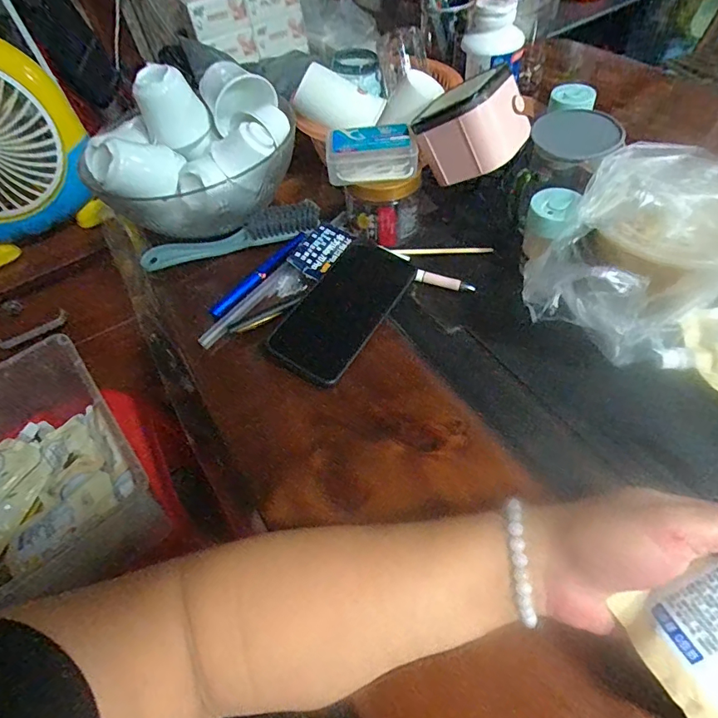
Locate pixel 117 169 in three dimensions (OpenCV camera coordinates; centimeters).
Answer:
(-22.7, -17.7, 43.6)

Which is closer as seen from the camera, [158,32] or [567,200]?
[567,200]

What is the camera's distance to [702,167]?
407mm

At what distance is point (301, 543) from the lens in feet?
0.882

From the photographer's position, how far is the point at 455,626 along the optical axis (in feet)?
0.812

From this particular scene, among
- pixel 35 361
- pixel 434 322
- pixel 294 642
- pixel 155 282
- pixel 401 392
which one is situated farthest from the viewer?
pixel 35 361

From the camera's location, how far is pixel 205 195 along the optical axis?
45.1 centimetres

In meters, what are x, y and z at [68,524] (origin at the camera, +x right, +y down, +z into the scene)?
(-0.311, 0.178, 0.498)

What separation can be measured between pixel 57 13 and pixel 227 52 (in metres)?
0.353

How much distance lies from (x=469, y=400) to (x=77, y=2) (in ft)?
4.095

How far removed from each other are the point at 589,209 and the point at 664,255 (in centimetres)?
7.0

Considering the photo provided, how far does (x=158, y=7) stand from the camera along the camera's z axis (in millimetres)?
1209

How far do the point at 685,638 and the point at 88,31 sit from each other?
55.12 inches

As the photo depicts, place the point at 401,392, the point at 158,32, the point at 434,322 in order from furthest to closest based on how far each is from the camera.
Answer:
1. the point at 158,32
2. the point at 434,322
3. the point at 401,392

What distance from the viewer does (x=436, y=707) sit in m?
0.269

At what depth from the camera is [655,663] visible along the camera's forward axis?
0.219m

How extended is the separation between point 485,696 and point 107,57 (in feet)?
4.466

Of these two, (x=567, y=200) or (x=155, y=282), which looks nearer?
(x=567, y=200)

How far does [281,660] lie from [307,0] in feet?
5.186

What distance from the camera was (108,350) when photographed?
0.745m

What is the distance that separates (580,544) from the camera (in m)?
0.226

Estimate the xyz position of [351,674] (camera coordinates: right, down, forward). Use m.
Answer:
(-0.004, 0.168, 0.247)

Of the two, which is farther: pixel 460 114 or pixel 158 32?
pixel 158 32
